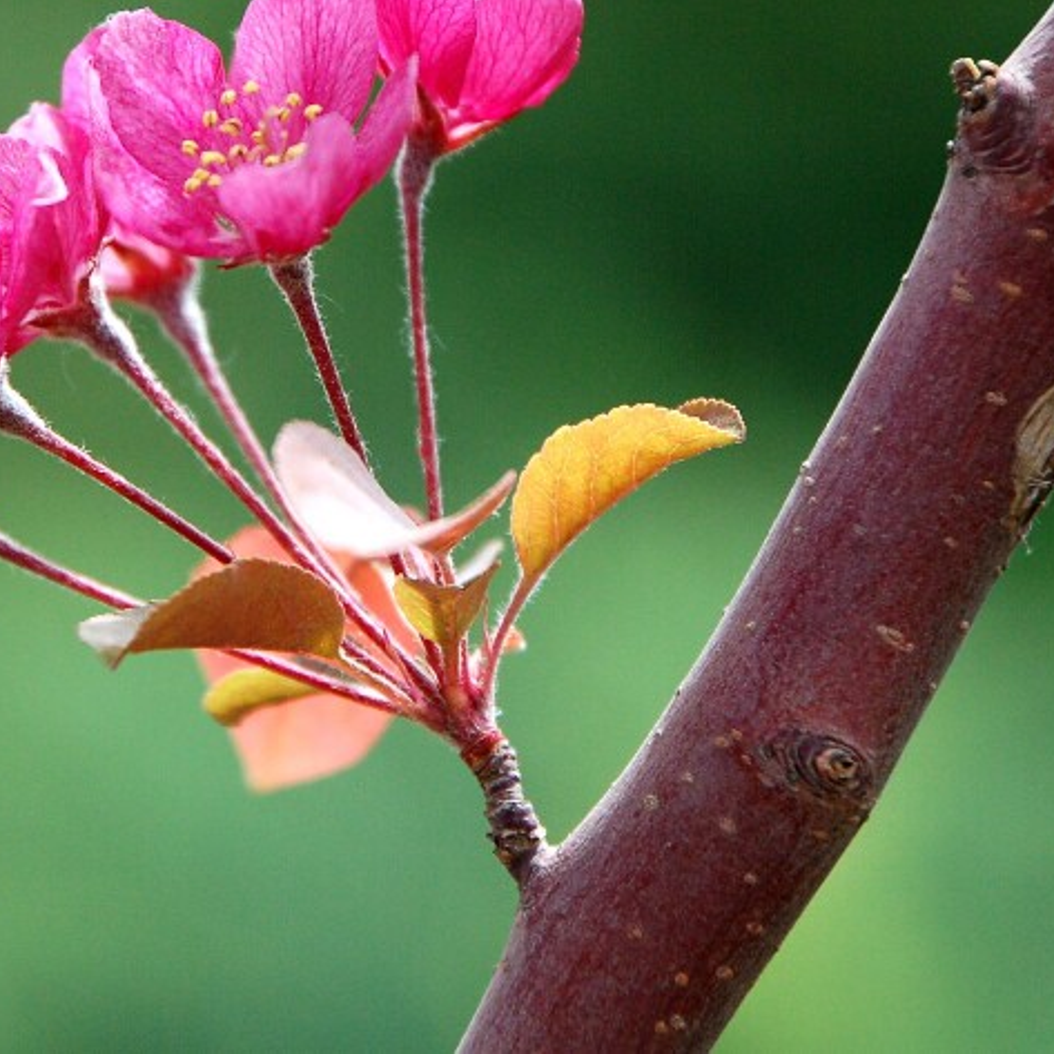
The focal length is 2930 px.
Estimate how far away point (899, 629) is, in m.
0.226
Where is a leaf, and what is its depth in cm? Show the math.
Location: (228, 616)
Endpoints: (81, 631), (337, 604)
Size in the image = sqrt((337 - 81)^2 + (631 - 604)^2) = 257 px
Physical size ≈ 1.9 cm
Distance = focal length * physical size / size in the image = 2930 * 1.9 / 257 = 21.7 cm
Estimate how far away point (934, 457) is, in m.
0.223
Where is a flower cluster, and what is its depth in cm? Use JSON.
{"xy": [145, 237], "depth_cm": 23.3}
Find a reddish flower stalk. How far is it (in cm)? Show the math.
Location: (221, 469)
Endpoints: (74, 308), (431, 687)
Size in the image = sqrt((431 - 74)^2 + (687 - 308)^2) = 521 px
Physical size ≈ 4.3 cm
Distance = focal length * physical size / size in the image = 2930 * 4.3 / 521 = 24.2 cm
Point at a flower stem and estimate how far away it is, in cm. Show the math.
Location: (417, 308)
Endpoints: (413, 139), (435, 518)
Size in the image = sqrt((435 - 413)^2 + (518 - 139)^2) = 380 px
Physical size ≈ 3.3 cm
Distance = focal length * physical size / size in the image = 2930 * 3.3 / 380 = 25.4 cm
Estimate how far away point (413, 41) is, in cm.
24.1
